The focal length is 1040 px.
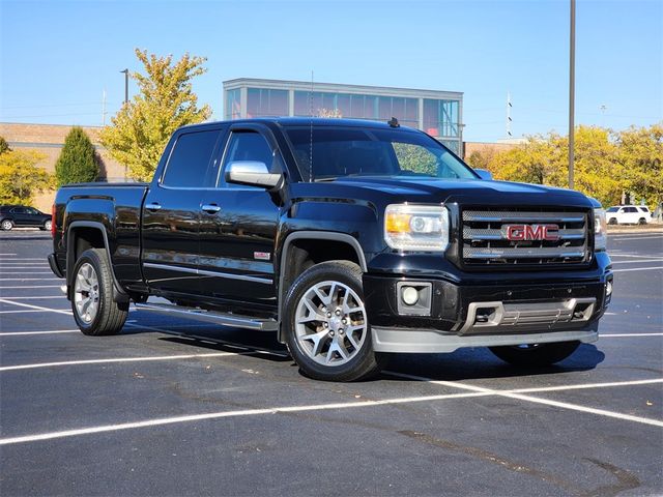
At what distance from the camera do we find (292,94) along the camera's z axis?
77750 millimetres

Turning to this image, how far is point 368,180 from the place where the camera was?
7.76m

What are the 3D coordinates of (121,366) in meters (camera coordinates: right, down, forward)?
(-1.67, 0.94, 8.30)

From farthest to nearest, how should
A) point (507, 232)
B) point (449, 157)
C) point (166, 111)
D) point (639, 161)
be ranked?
point (639, 161)
point (166, 111)
point (449, 157)
point (507, 232)

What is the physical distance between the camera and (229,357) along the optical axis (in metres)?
8.80

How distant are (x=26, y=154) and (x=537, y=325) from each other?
6236 centimetres

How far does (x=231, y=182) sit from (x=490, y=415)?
291 cm

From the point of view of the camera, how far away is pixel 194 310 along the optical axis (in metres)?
9.04

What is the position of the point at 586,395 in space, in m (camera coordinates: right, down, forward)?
(1.74, 1.00, 7.12)

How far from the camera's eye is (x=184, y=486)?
4719 millimetres

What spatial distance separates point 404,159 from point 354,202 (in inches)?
65.1

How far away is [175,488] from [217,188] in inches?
170

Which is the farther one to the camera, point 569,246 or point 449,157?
point 449,157

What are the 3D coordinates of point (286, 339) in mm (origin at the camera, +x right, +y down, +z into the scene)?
(-336, 676, 7766)

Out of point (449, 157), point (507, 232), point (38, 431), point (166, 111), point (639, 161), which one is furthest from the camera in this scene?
point (639, 161)

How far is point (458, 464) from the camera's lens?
16.8 feet

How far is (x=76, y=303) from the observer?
34.7ft

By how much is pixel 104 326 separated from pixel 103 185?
4.53 ft

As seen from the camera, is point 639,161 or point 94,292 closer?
point 94,292

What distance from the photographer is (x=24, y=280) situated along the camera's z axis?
18766 mm

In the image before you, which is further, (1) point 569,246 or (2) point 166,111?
(2) point 166,111

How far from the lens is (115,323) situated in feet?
33.6

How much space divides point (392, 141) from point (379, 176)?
0.85 meters
